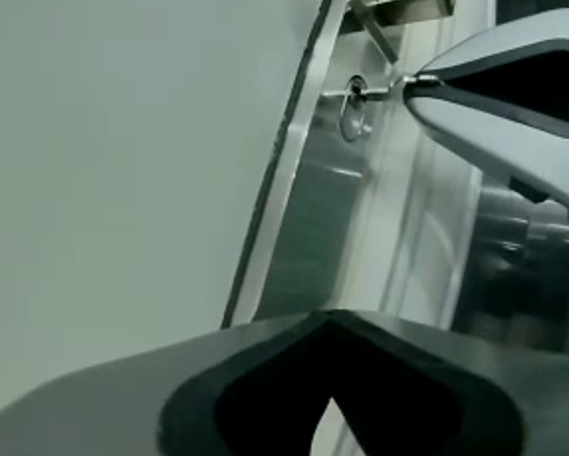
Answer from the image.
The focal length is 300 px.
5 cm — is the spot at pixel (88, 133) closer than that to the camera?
no
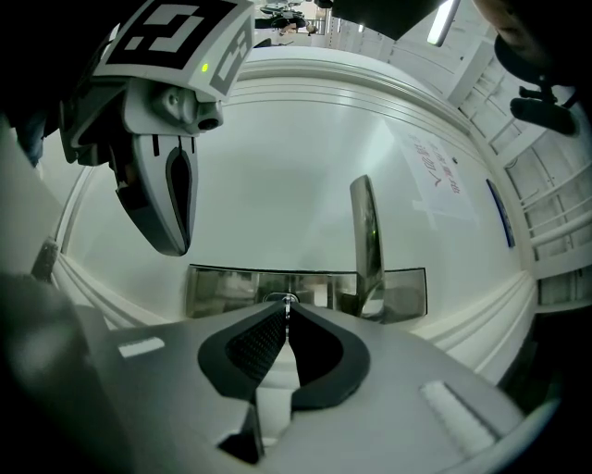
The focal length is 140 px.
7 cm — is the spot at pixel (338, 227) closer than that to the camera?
no
